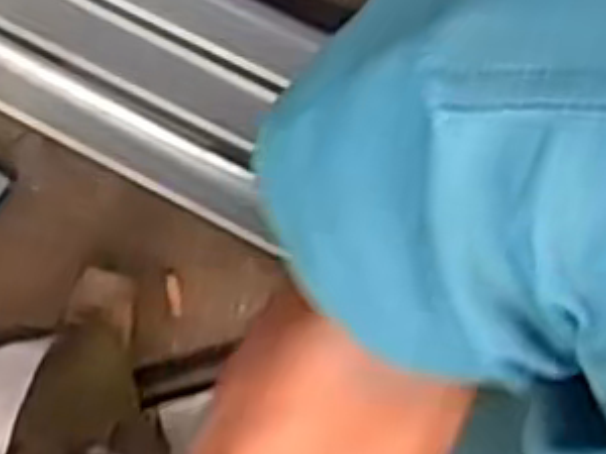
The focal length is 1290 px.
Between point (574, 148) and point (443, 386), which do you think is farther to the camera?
point (443, 386)

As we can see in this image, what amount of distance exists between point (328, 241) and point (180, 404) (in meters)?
0.649

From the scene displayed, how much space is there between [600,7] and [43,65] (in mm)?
819

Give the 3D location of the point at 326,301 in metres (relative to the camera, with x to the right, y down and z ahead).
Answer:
(0.008, 0.025, 0.431)

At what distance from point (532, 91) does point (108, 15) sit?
77.6cm

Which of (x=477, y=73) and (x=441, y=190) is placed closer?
(x=477, y=73)

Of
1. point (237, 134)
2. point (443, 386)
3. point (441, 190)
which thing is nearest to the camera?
point (441, 190)

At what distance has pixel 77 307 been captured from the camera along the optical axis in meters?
1.002

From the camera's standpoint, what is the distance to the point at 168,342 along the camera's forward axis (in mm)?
1040

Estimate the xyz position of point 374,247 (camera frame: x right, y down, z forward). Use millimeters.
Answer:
(22, 6, 392)

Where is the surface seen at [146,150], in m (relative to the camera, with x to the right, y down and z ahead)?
(-0.125, -0.061, 1.027)

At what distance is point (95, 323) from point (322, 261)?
1.992ft

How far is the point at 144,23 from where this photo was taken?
0.995 m

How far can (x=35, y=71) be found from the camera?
3.332 ft

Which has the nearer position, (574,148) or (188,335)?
(574,148)

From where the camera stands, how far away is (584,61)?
9.74 inches

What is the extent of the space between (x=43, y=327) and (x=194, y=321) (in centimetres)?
12.2

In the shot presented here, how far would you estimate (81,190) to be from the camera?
1030 millimetres

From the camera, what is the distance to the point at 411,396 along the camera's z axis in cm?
45.5

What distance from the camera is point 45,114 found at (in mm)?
1023

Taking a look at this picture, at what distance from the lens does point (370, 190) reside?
366mm

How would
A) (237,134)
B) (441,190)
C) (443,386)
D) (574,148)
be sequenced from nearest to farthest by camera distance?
1. (574,148)
2. (441,190)
3. (443,386)
4. (237,134)

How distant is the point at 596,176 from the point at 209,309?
31.19 inches
